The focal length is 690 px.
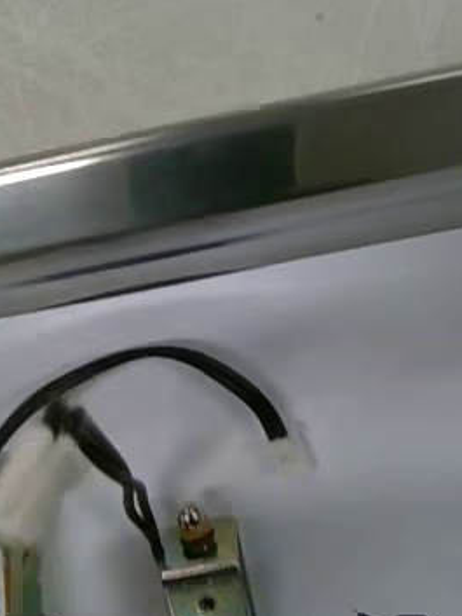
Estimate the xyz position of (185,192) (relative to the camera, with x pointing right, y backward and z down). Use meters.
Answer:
(-0.006, -0.084, -0.014)

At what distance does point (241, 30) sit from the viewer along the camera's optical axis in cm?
11.0

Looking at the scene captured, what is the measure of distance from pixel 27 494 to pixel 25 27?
0.080 m

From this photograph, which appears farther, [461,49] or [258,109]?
[461,49]

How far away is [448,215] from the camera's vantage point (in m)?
0.115

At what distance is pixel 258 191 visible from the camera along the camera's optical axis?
0.085 meters

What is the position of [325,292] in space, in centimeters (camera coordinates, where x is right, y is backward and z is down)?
(1.6, -11.8, -0.3)

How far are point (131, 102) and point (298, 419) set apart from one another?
62mm

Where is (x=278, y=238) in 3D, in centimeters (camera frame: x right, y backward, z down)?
(0.8, -11.1, -1.1)

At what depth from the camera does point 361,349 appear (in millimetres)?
121

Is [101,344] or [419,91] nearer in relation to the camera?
[419,91]

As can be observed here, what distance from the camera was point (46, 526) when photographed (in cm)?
12.5

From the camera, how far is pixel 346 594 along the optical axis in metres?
0.130

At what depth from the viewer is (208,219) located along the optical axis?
8.6cm

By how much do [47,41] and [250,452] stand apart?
0.255 feet

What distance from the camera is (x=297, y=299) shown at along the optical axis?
11.8 cm

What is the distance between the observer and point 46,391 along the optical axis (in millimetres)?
119

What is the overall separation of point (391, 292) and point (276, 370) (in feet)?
0.079

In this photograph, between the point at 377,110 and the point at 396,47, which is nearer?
the point at 377,110

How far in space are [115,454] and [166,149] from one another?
0.203ft

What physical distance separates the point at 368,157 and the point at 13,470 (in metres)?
0.083
